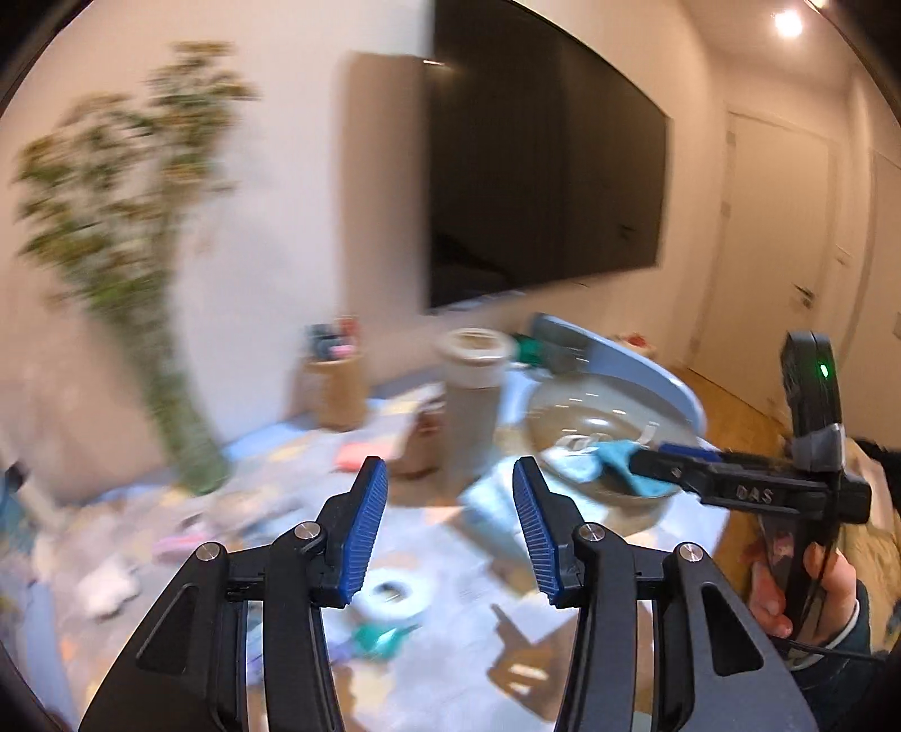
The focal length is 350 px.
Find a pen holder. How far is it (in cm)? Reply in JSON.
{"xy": [342, 407], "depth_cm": 48.2}
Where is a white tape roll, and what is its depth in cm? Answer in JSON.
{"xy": [395, 598], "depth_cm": 28.5}
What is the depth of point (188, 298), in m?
0.352
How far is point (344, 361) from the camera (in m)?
0.452
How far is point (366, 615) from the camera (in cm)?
26.6
